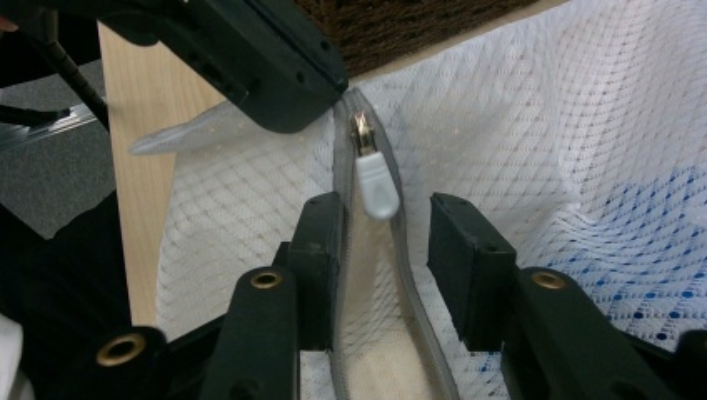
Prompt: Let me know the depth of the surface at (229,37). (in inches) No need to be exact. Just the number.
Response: 3

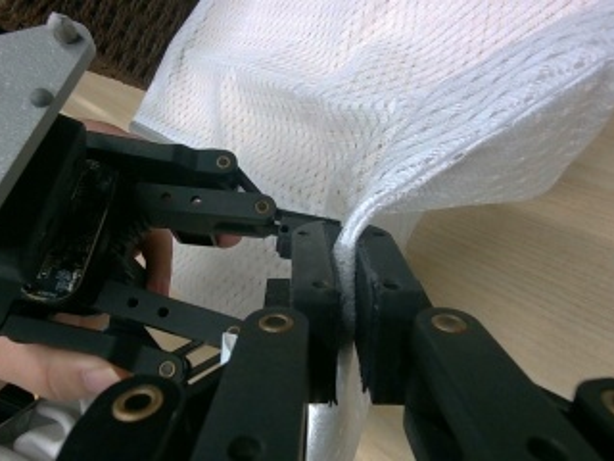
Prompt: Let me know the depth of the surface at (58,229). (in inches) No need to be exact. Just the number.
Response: 5

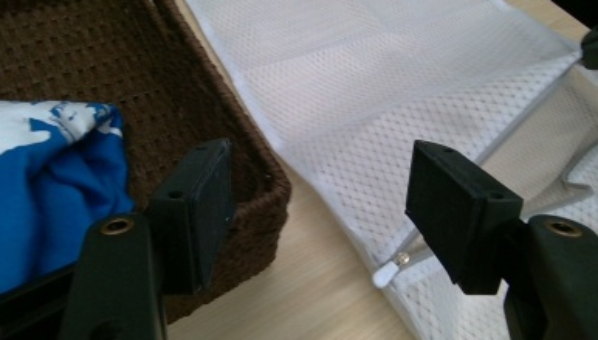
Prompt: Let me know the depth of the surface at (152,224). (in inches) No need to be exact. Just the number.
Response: 3

